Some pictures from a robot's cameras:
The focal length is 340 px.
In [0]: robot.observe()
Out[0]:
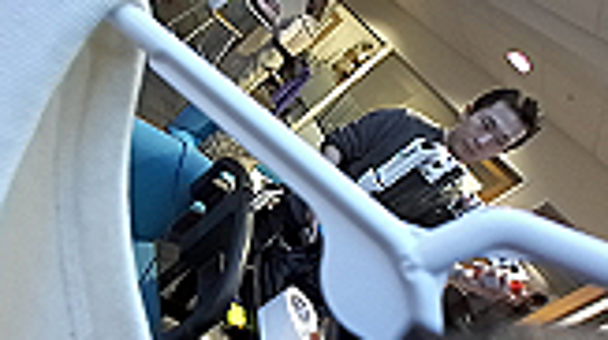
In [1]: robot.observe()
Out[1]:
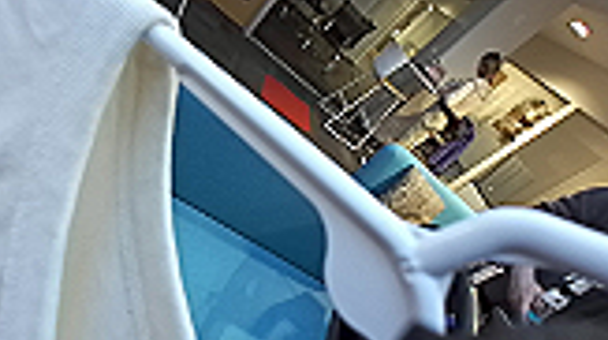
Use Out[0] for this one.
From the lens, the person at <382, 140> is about 106.5 cm away.
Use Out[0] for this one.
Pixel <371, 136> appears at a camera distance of 106.8 cm.
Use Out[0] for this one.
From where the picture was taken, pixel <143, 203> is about 97.1 cm away.
